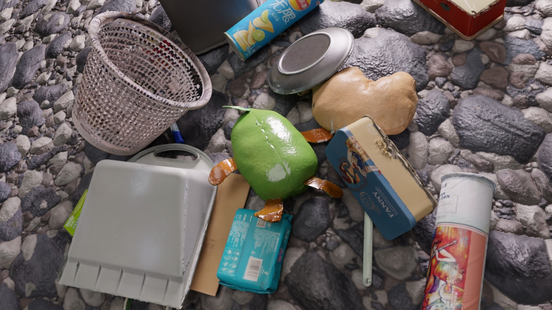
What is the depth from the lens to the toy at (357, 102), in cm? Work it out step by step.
Edges: (312, 96), (417, 104)
Real size across the line of sight ≈ 18.0 cm
Apparent size = √((417 − 312)² + (104 − 96)²) = 105 px
Focal length ≈ 400 px
Distance from the camera = focal length × real size ÷ apparent size = 400 × 18.0 ÷ 105 = 68.6 cm
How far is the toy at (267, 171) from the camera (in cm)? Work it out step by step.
Edges: (211, 183), (336, 184)
Real size across the line of sight ≈ 20.9 cm
Apparent size = √((336 − 211)² + (184 − 183)²) = 125 px
Distance from the camera = focal length × real size ÷ apparent size = 400 × 20.9 ÷ 125 = 66.9 cm
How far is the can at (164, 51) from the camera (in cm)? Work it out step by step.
Edges: (138, 25), (186, 73)
Real size across the line of sight ≈ 14.3 cm
Apparent size = √((186 − 138)² + (73 − 25)²) = 68 px
Distance from the camera = focal length × real size ÷ apparent size = 400 × 14.3 ÷ 68 = 84.1 cm
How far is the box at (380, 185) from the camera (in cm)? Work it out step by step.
Edges: (344, 127), (414, 226)
Real size across the line of sight ≈ 17.7 cm
Apparent size = √((414 − 344)² + (226 − 127)²) = 121 px
Distance from the camera = focal length × real size ÷ apparent size = 400 × 17.7 ÷ 121 = 58.5 cm
